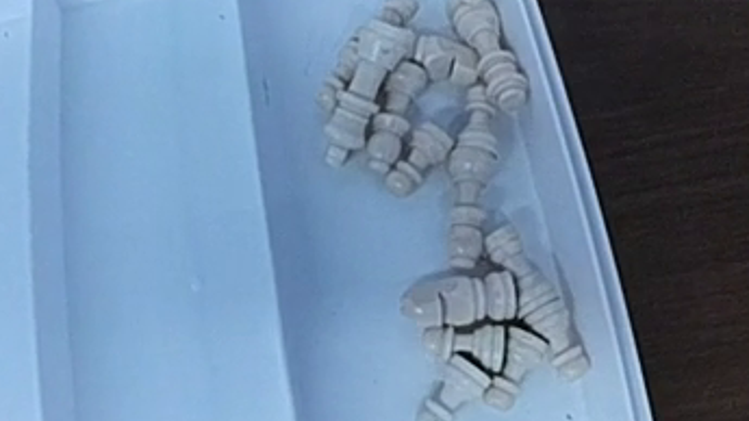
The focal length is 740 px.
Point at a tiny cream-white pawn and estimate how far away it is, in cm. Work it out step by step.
Location: (428, 148)
Endpoints: (399, 197), (438, 127)
Size in the image = sqrt((438 - 399)^2 + (197 - 127)^2) = 80 px
Actual size ≈ 2.9 cm
Distance = focal length * actual size / size in the image = 740 * 2.9 / 80 = 26.8 cm
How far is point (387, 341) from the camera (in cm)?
25.2
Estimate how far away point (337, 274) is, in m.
0.260
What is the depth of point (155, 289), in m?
0.258
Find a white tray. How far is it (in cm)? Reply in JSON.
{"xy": [120, 339], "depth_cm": 25.3}
